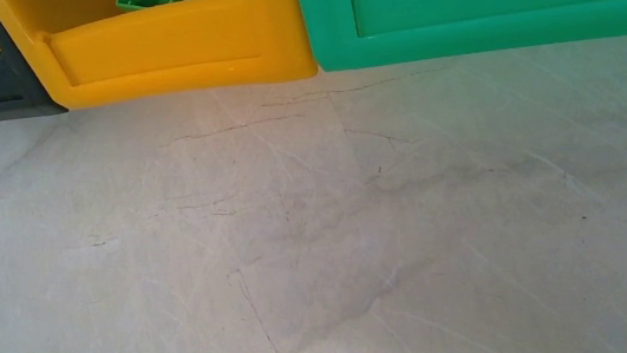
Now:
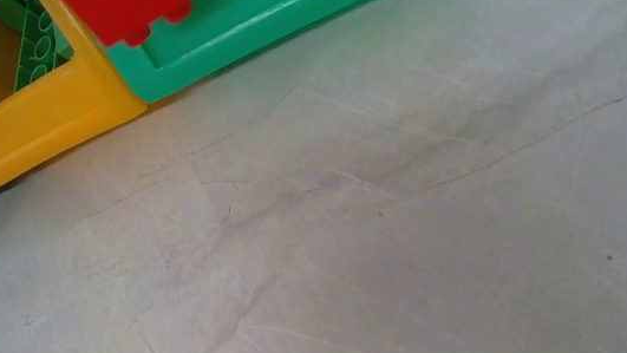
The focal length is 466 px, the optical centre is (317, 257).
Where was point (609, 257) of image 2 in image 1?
out of view
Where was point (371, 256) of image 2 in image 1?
[562, 264]
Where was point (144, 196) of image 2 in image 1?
[266, 130]
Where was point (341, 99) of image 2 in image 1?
[554, 68]
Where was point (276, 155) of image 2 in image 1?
[453, 117]
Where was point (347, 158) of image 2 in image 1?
[550, 142]
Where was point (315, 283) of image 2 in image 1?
[483, 279]
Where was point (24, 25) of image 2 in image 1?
out of view
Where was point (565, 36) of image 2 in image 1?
out of view
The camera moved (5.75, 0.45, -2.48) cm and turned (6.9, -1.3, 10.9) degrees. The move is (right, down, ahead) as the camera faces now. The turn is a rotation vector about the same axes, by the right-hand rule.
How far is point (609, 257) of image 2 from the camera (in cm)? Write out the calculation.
Match in image 1: out of view, so can't triangulate
Depth by eye ≈ 12.5 cm
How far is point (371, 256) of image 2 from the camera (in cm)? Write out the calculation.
Match in image 1: (562, 264)
Lens distortion: small
Without the rotation = (562, 264) rotated by (-6.9, 1.3, -10.9) degrees = (579, 272)
Disparity in x = 579 − 371 = 208 px
Pixels from centre = 579 − 317 = 262 px
Depth = (focal length × move right − pixels from centre × move ahead) ÷ disparity = (466 × 5.75 − 262 × (-2.48)) ÷ 208 = (2679.5 − (-649.76)) ÷ 208 = 3329.26 ÷ 208 = 16.0 cm
